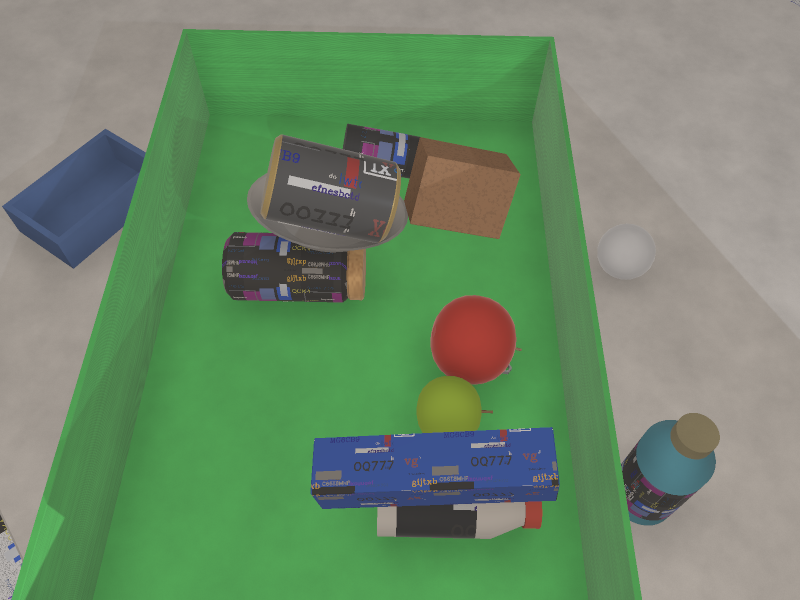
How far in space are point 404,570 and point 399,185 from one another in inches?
12.53

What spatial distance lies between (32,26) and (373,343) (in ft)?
2.228

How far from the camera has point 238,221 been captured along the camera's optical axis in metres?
0.768

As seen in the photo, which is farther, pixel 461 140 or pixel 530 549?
pixel 461 140

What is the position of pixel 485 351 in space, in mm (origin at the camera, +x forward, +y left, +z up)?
(604, -73, -44)

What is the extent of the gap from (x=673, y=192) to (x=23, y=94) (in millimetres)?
793

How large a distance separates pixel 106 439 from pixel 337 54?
468mm

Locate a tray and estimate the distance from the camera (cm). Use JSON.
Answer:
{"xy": [78, 197], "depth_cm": 78.5}

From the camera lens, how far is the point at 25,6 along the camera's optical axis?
0.978 m

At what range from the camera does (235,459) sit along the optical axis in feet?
2.038

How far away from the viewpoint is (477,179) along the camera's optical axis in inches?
25.31

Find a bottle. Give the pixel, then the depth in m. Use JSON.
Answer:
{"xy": [669, 467], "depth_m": 0.514}

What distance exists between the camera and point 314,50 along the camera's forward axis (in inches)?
30.63

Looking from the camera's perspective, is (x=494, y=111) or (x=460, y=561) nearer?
(x=460, y=561)

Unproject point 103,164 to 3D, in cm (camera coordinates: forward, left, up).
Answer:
(80.6, 33.8, 15.4)

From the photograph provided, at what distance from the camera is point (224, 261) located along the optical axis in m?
0.664

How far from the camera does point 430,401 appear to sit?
1.947ft

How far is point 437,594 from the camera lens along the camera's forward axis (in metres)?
0.562

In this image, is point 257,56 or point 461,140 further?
point 461,140
